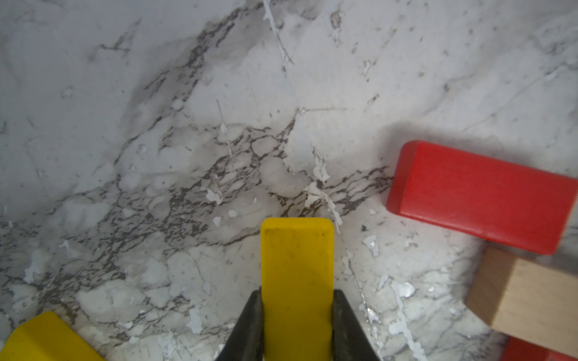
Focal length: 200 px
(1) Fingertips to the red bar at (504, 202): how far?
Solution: approx. 9.6 centimetres
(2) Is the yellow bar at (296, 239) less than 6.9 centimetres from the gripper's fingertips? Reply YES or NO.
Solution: YES
